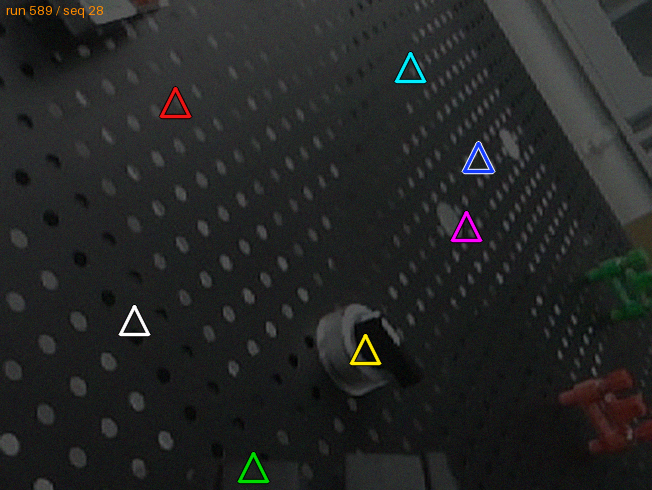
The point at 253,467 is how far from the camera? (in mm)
101 millimetres
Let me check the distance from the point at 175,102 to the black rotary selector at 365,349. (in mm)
130 millimetres
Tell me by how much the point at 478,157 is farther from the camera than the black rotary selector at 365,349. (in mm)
234 millimetres
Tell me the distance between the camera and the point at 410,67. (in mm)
610 millimetres
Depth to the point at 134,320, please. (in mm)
331 millimetres
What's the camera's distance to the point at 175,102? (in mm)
403 millimetres
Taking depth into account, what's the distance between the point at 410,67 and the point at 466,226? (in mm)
109 millimetres
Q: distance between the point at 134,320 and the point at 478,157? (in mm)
361 millimetres
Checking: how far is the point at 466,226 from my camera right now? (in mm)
580 millimetres
